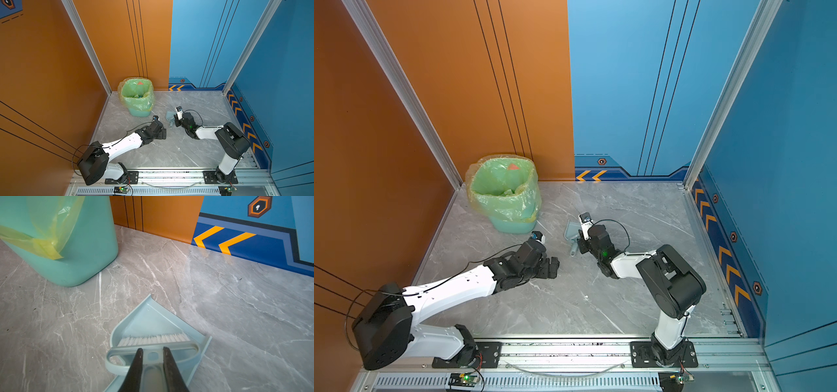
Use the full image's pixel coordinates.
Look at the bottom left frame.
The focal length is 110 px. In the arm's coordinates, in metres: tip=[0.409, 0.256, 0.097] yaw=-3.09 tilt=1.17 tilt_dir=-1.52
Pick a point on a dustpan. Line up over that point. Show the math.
Dustpan: pixel (144, 318)
Where the gripper would land: (151, 353)
Gap right in the picture ~ -0.014 m
Gap up in the picture ~ 0.075 m
Picture right, in the arm's axes = (cos(yaw), sin(yaw)) = (cos(-3.09), sin(-3.09)) = (-0.999, -0.052)
Picture up, in the arm's axes = (-sin(yaw), cos(yaw)) = (0.052, -0.999)
Move = gap right * picture right + gap up * picture up = -0.014 * (-0.999, -0.052) + 0.075 * (0.052, -0.999) = (0.018, -0.074) m
Target = tip + move = (0.409, 0.256) + (0.018, -0.074) = (0.427, 0.182) m
Distance to move = sqrt(0.018**2 + (-0.074)**2) = 0.076 m
Lined up already (within 0.02 m)? 0.076 >= 0.02, so no
